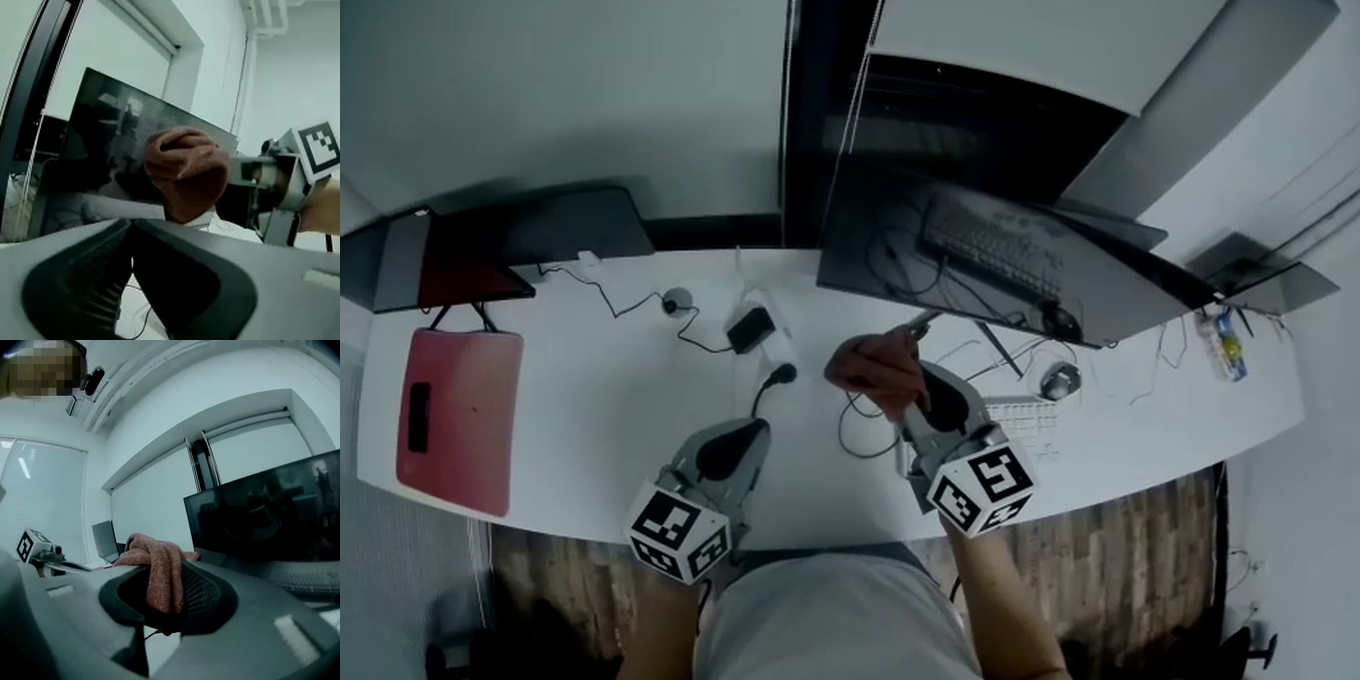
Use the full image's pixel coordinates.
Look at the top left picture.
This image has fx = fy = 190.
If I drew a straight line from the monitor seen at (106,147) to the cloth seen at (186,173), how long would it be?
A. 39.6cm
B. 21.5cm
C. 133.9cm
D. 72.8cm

B.

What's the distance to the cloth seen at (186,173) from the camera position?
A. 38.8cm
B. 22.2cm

B.

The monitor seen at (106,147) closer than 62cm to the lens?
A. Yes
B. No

A.

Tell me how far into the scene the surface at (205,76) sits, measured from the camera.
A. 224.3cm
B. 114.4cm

B.

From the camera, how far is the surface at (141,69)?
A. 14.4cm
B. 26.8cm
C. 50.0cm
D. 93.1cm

D.

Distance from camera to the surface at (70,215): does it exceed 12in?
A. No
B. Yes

B.

